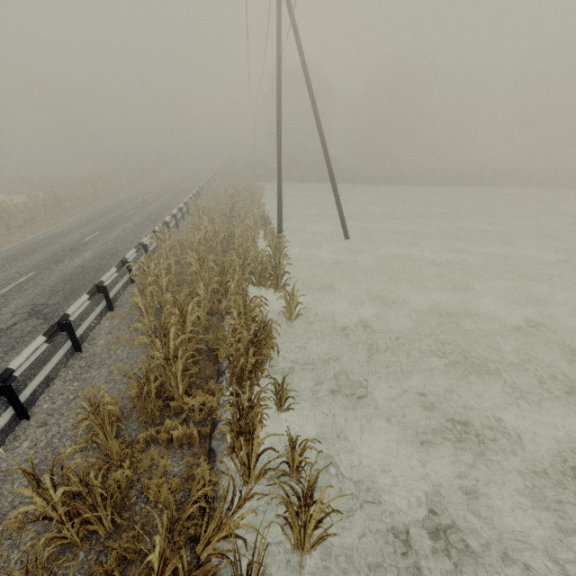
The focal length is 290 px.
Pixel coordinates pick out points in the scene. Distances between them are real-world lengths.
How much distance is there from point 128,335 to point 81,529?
4.89 m

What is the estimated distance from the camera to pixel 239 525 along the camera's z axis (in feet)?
11.2

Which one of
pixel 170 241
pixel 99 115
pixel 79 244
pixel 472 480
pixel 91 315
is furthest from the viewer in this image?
pixel 99 115

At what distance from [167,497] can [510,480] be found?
5646 mm

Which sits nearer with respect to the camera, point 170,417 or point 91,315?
point 170,417

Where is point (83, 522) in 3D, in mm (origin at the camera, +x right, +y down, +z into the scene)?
(-2685, 3075, 3777)

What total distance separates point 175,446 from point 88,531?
1.43m

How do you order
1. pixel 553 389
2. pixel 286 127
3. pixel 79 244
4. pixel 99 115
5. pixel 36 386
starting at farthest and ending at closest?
1. pixel 99 115
2. pixel 286 127
3. pixel 79 244
4. pixel 553 389
5. pixel 36 386

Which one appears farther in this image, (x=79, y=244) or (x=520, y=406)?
(x=79, y=244)

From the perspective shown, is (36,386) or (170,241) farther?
(170,241)

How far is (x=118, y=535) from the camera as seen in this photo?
12.6ft

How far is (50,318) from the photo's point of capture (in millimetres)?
8312

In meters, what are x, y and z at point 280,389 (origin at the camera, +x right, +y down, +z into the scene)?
(-0.15, 2.00, 5.70)

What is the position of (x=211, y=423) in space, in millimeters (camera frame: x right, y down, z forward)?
(-1481, 2638, 5609)

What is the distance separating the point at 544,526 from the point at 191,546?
17.2ft

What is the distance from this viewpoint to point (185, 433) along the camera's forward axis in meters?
5.03

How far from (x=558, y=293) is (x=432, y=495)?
10.7 meters

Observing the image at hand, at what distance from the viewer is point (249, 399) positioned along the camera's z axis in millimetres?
4719

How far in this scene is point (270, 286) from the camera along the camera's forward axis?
428 inches

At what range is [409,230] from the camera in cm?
1905
